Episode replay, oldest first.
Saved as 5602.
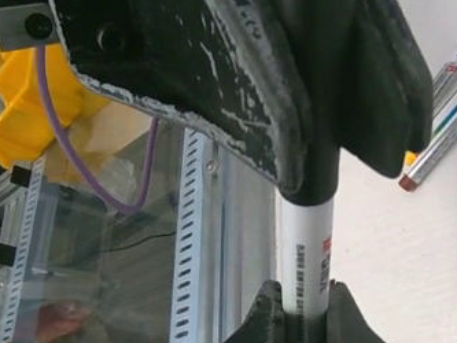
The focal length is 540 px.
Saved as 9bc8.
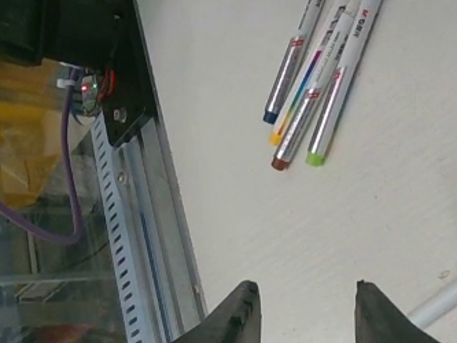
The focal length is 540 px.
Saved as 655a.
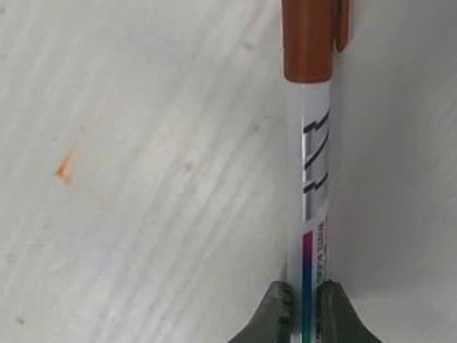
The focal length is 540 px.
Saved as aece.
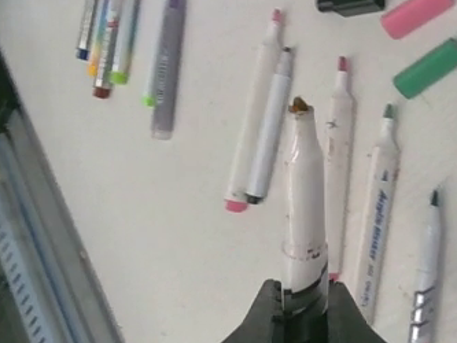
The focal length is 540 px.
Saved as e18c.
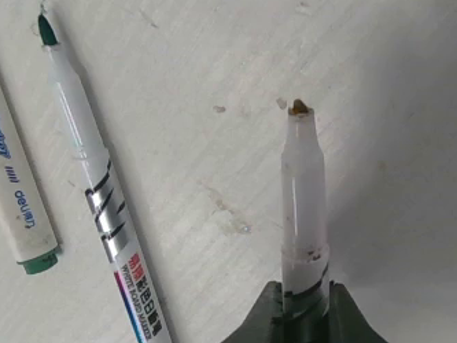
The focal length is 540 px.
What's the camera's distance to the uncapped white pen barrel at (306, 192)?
10.7 cm

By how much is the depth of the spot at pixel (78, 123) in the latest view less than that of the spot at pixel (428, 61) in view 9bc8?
11.3 cm

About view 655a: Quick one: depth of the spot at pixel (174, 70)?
13.5 cm

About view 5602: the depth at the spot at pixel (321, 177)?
9.0 cm

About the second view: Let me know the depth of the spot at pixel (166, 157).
45.3 cm

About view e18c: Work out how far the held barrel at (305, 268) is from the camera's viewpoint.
11.1 cm

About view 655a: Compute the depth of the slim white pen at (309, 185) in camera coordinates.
13.1 cm

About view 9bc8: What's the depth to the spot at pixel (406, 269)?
26.1 cm

